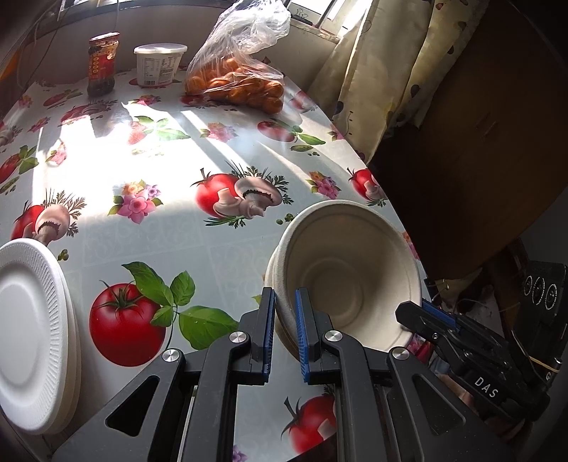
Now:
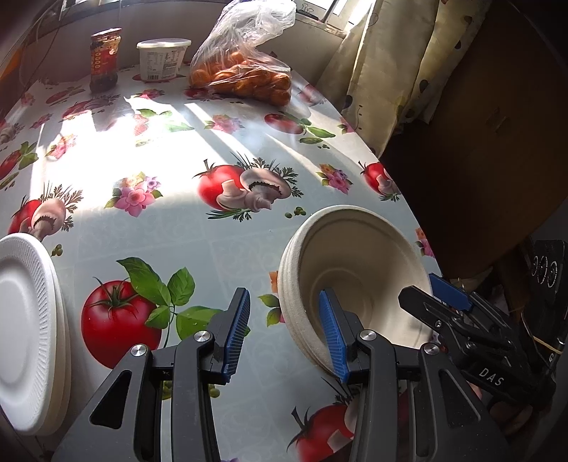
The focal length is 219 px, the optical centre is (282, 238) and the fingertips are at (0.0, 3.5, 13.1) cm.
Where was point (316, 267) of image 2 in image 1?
[305, 260]
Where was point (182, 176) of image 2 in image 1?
[180, 185]
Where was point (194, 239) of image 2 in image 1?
[193, 245]
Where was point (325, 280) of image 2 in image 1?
[315, 272]
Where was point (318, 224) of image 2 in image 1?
[307, 221]
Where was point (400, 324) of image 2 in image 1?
[389, 321]
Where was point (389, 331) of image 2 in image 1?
[374, 328]
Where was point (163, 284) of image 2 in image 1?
[166, 286]
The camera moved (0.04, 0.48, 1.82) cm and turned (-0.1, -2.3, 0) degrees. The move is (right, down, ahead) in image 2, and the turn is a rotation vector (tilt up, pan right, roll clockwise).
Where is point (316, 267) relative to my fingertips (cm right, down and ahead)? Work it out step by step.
In image 1: (305, 260)
Lens distortion: small
Without the rotation = (305, 260) rotated by (0.1, 2.3, 0) degrees = (314, 260)
Parallax in y = 260 - 267 = -7 px, too small to triangulate
Depth ≈ 16.8 cm
Right of the camera = (x - centre x) · depth / focal length = (316 - 282) · 16.8 / 219 = 2.6 cm
Down from the camera = (y - centre y) · depth / focal length = (267 - 238) · 16.8 / 219 = 2.2 cm
Offset = (right, down, depth) - fingertips = (2.6, 2.2, 16.8) - (0.0, 3.5, 13.1) = (2.6, -1.3, 3.7) cm
Between the fingers? no
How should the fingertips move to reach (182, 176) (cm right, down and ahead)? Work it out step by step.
In image 1: (180, 185)
Lens distortion: significant, but it mostly cancels in the depth
Without the rotation = (180, 185) rotated by (0.1, 2.3, 0) degrees = (190, 186)
Parallax in y = 186 - 176 = 10 px
Pixels from centre = 186 - 238 = -52 px
Depth = (focal length · move down - pixels from centre · move ahead) / parallax = (219 · 0.48 - (-52) · 1.82) / 10 = (105.12 - (-94.64)) / 10 = 199.76 / 10 = 20.0 cm
Right of the camera ≈ -10.2 cm
Down from the camera ≈ -6.3 cm
Offset = (right, down, depth) - fingertips = (-10.2, -6.3, 20.0) - (0.0, 3.5, 13.1) = (-10.2, -9.8, 6.9) cm
Between the fingers? no
